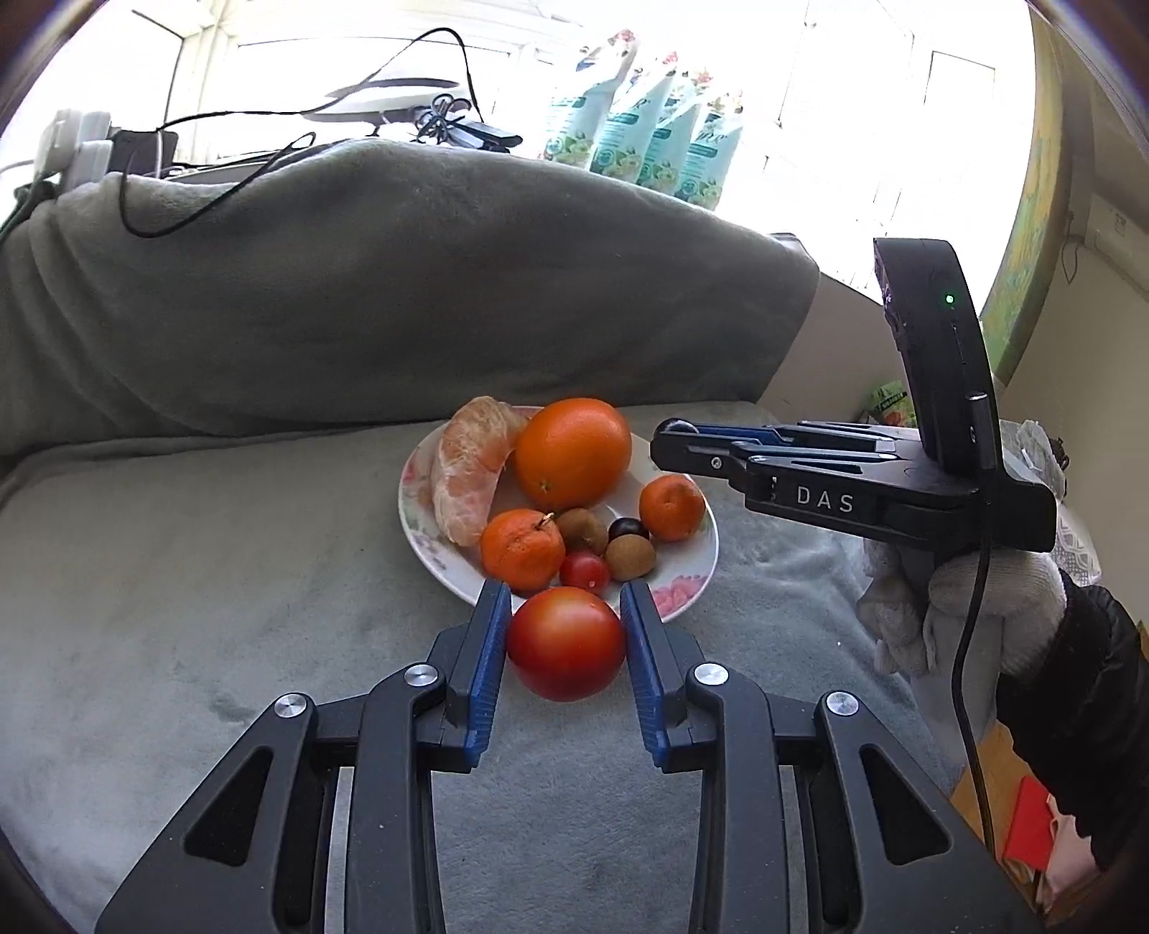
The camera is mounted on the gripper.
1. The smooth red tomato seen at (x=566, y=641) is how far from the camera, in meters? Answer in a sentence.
The smooth red tomato seen at (x=566, y=641) sits 0.099 m from the camera.
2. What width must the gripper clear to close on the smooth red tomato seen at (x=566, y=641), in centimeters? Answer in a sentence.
Measured across, the smooth red tomato seen at (x=566, y=641) comes to 2.9 cm.
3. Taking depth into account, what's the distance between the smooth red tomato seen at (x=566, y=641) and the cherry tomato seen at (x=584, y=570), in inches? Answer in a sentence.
The Euclidean distance from the smooth red tomato seen at (x=566, y=641) to the cherry tomato seen at (x=584, y=570) measures 4.5 in.
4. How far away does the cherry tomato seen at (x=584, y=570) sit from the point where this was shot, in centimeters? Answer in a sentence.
Seen from the camera, the cherry tomato seen at (x=584, y=570) lies at a depth of 21.3 cm.
